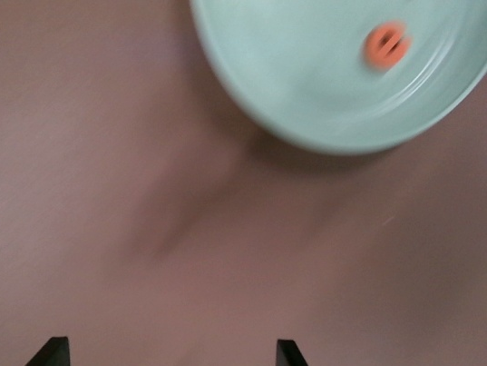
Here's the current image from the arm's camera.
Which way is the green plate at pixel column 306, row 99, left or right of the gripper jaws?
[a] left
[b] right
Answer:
b
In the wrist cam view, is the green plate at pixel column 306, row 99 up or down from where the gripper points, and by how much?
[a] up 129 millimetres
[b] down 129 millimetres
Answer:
a
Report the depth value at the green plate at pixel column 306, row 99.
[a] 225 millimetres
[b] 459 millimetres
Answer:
a
